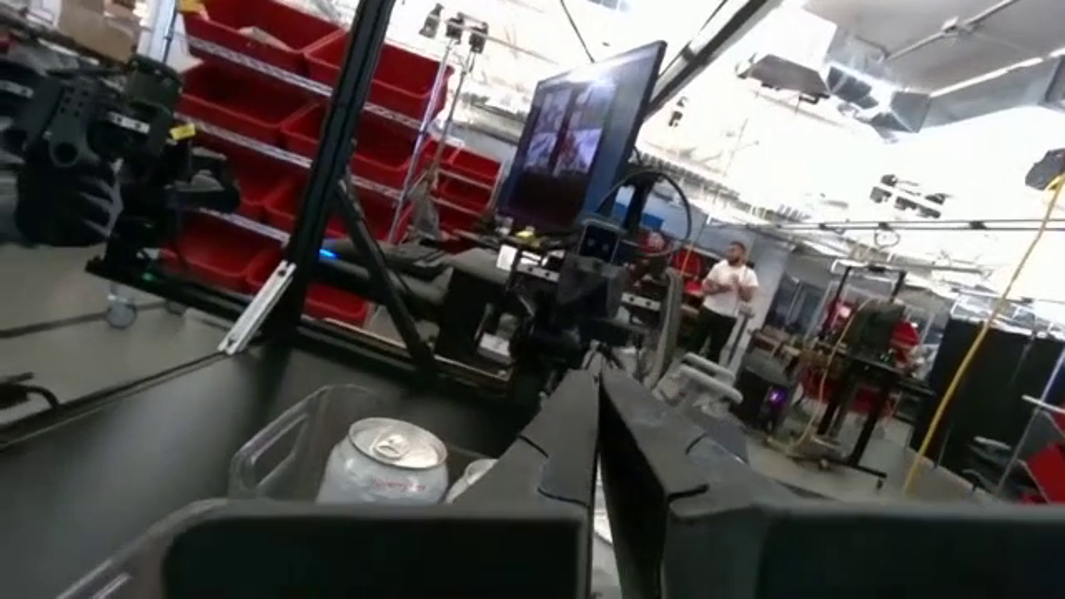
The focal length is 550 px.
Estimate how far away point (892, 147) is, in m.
4.914
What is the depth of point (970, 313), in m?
4.836
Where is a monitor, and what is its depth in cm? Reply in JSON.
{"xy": [589, 102], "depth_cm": 131.0}
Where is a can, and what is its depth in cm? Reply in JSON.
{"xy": [386, 466], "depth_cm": 27.8}
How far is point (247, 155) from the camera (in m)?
2.772
